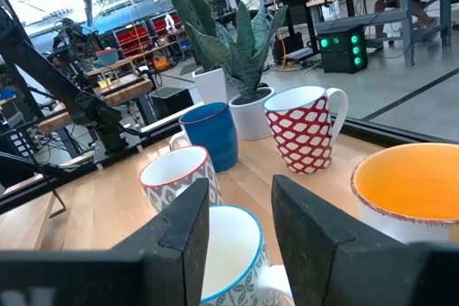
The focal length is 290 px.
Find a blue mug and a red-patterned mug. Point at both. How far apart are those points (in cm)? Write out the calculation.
Blue mug: pixel (207, 123), depth ≈ 45.8 cm
Red-patterned mug: pixel (305, 134), depth ≈ 37.1 cm
Gap across the image ≈ 12.6 cm
Depth gap = 45.8 - 37.1 = 8.7 cm
Distance = sqrt(gap across the image^2 + depth gap^2) = sqrt(12.6^2 + 8.7^2) = 15.3 cm
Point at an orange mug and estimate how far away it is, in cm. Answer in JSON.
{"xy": [424, 188], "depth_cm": 21.5}
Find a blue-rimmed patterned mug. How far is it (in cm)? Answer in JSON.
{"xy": [243, 282], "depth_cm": 16.0}
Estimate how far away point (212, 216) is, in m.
0.226
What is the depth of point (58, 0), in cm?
337.7
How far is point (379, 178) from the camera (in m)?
0.217
